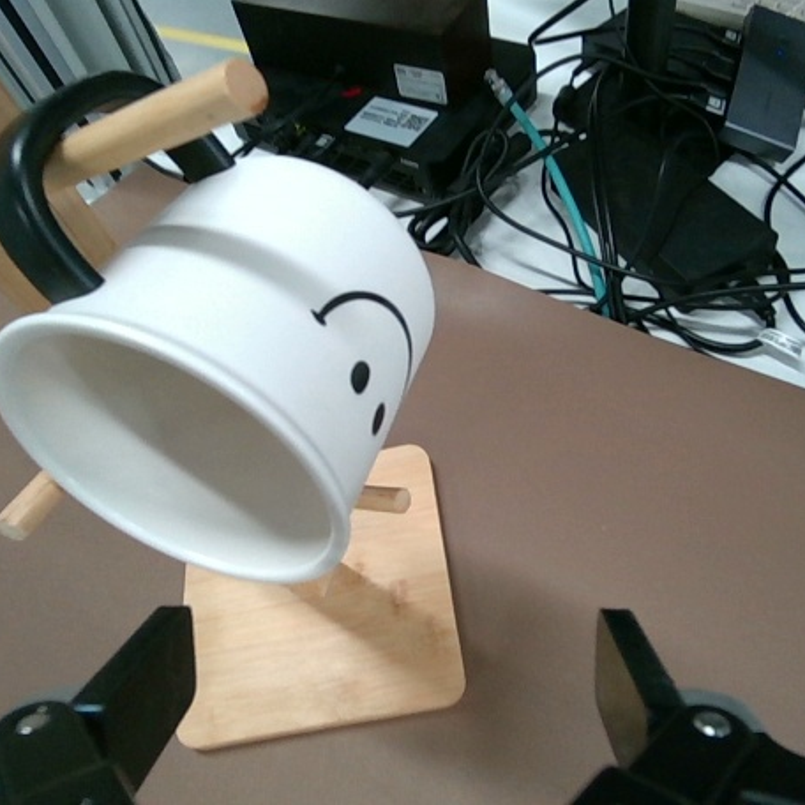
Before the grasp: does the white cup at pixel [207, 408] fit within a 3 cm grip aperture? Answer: No.
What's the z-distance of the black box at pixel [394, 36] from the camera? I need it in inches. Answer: 22.3 in.
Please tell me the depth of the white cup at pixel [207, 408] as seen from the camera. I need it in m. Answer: 0.198 m.
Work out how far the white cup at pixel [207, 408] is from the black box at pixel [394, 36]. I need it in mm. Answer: 476 mm.
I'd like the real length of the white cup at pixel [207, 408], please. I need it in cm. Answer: 11.7 cm.
